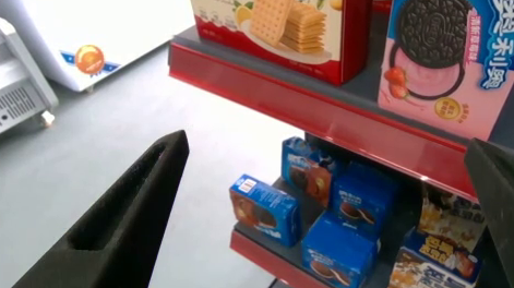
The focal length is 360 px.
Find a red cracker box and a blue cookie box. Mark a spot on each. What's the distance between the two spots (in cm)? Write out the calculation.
Red cracker box: pixel (277, 11), depth ≈ 31.7 cm
Blue cookie box: pixel (365, 189), depth ≈ 64.9 cm
Gap in the image plane ≈ 22.7 cm
Depth gap = 64.9 − 31.7 = 33.2 cm
Distance = √(gap in the image plane² + depth gap²) = √(22.7² + 33.2²) = 40.2 cm
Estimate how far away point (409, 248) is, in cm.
50.0
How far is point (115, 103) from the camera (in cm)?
175.1
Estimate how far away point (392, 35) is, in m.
0.260
